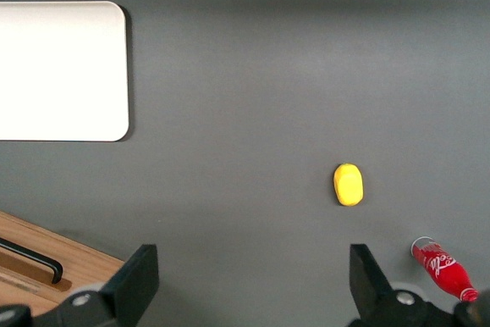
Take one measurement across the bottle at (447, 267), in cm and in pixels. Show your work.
Real size ≈ 4.8 cm
Edge pixels: (434, 280), (455, 260)
Size in pixels = √((455 − 434)² + (280 − 260)²) = 29 px
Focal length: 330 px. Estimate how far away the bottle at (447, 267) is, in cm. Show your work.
Distance from the camera = focal length × real size ÷ size in pixels = 330 × 4.8 ÷ 29 = 54.6 cm
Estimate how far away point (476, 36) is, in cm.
60.1
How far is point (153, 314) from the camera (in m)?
0.675
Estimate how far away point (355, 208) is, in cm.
63.9
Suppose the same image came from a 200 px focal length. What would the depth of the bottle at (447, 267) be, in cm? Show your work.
Distance from the camera = focal length × real size ÷ size in pixels = 200 × 4.8 ÷ 29 = 33.1 cm
